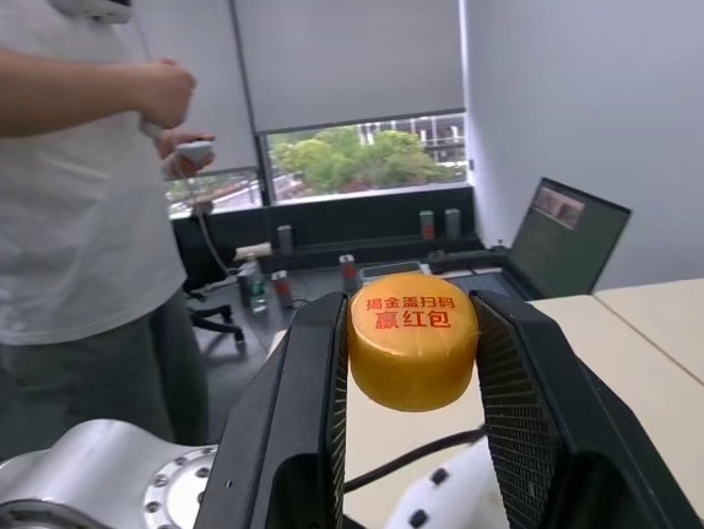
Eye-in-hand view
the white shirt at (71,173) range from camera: 24 in.
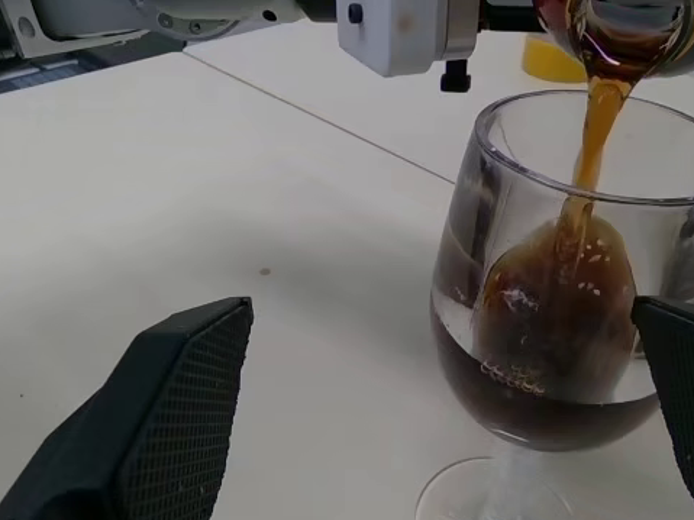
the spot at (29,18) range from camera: 9 in.
